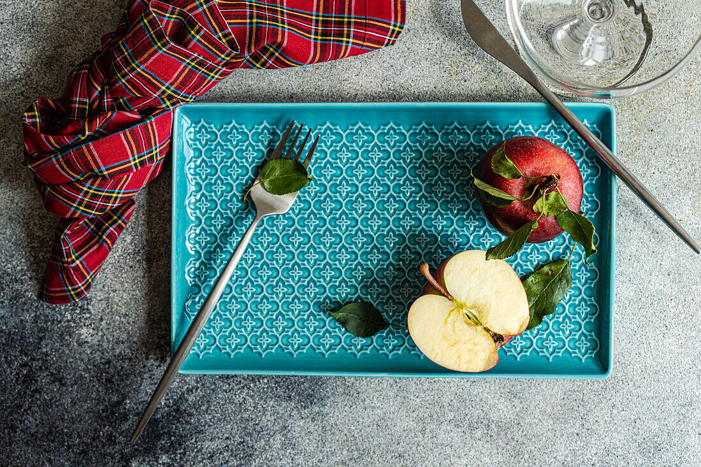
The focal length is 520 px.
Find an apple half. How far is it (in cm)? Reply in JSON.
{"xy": [468, 311], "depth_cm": 29.0}
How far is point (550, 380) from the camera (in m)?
0.326
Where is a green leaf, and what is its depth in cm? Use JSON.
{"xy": [547, 290], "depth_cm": 30.6}
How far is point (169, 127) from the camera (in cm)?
31.8
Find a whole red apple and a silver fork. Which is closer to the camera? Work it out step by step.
Whole red apple: at (529, 165), depth ≈ 27.6 cm
Silver fork: at (210, 302), depth ≈ 30.8 cm
Depths: 27.6 < 30.8
Closer to the camera: whole red apple
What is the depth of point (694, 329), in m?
0.324
